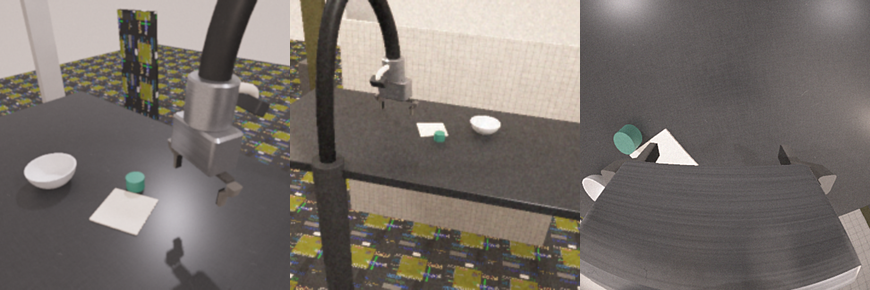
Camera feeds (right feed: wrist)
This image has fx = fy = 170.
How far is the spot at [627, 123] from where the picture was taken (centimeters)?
Around 22.1 centimeters.
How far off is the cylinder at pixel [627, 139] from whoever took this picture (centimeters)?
About 20.7 centimeters.
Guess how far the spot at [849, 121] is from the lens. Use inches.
Roughly 7.9 inches.
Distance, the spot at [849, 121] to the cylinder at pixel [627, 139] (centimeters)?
That's roughly 32.1 centimeters.
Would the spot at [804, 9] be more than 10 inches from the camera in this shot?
No
